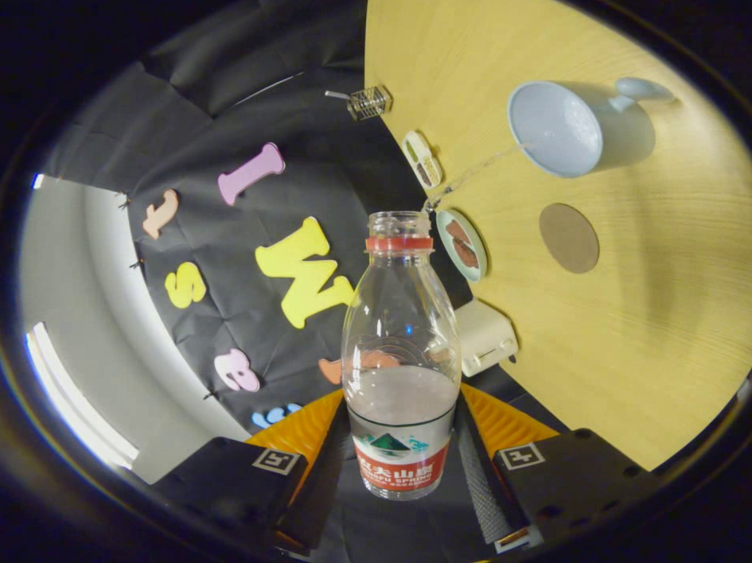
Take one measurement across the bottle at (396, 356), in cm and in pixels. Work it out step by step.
Physical size ≈ 5.2 cm
Edges: (341, 356), (460, 356)
Apparent size = 460 - 341 = 119 px
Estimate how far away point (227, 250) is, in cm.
85.2
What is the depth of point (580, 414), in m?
0.401
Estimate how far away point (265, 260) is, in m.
0.853
